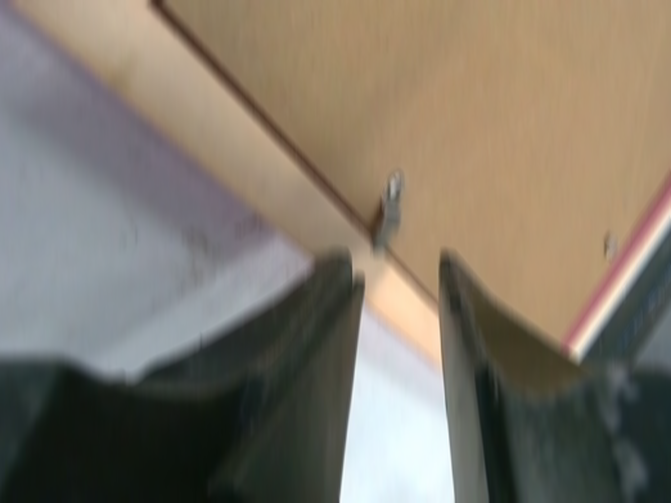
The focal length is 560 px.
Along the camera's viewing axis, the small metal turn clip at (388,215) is 7 inches out.
